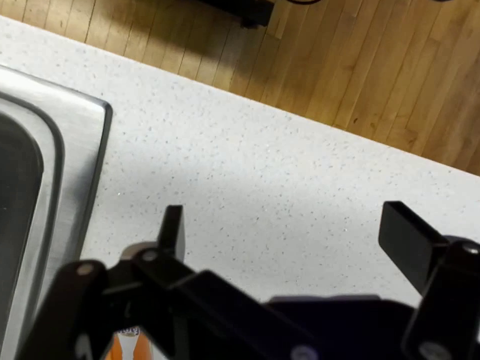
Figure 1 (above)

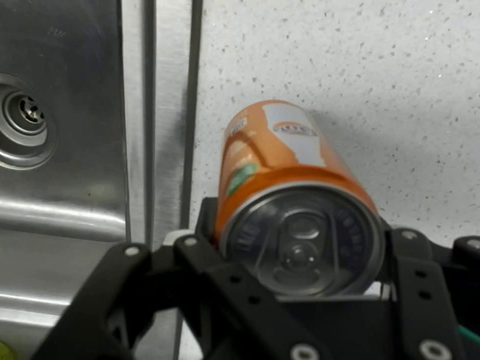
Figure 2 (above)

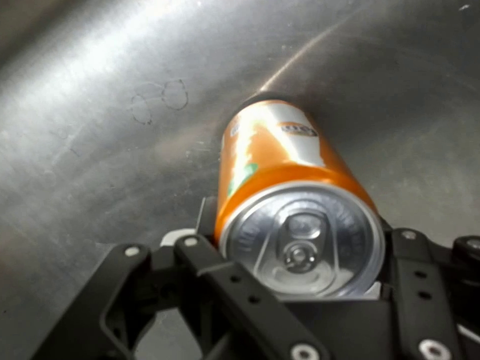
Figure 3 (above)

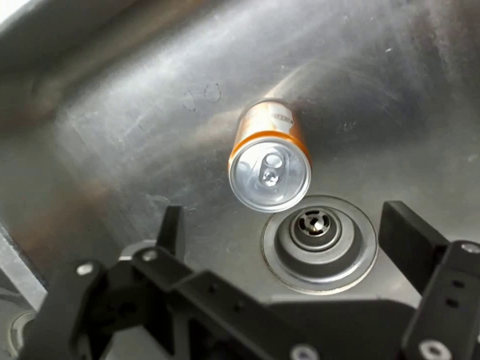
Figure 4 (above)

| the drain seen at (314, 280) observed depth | 37.0 centimeters |
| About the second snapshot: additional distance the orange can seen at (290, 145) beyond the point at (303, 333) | 6.7 centimeters |
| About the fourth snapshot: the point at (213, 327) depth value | 8.3 centimeters |
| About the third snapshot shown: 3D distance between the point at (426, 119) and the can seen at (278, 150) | 10.3 centimeters |
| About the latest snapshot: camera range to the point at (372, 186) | 33.7 centimeters |
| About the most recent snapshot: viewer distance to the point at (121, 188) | 34.8 centimeters |
